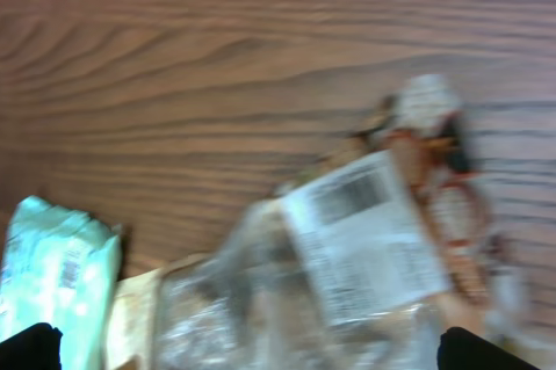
Seen in the photo, is the packet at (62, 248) positioned left or right of the barcode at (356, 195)?
(A) right
(B) left
Answer: (B) left
Should the gripper go up or down in the frame to approach the barcode?
(A) up
(B) down
Answer: (A) up
Suppose the packet doesn't move. Would the barcode have to travel farther from the camera or closer to the camera to reach it?
(A) farther
(B) closer
Answer: (A) farther
